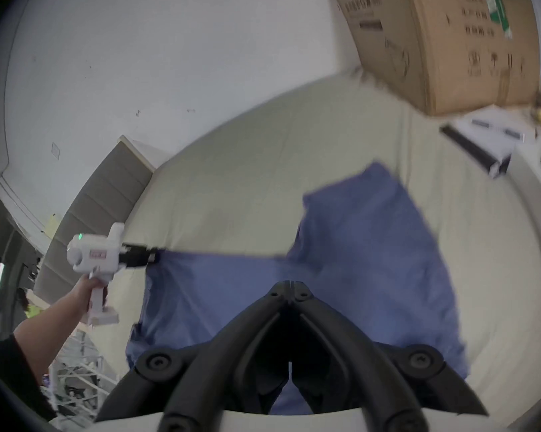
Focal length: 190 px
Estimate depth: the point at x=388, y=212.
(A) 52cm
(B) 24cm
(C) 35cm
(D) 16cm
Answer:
(B) 24cm
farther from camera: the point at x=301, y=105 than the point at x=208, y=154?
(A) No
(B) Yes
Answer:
(A) No
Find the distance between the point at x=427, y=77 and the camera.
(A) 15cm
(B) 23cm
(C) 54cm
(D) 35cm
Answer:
(B) 23cm
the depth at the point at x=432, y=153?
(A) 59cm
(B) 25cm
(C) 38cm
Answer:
(B) 25cm
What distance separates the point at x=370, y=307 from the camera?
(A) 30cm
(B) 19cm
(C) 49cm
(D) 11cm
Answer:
(B) 19cm
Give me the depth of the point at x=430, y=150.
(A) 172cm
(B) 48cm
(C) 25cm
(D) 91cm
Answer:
(C) 25cm
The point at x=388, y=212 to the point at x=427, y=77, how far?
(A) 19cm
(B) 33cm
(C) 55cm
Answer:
(B) 33cm
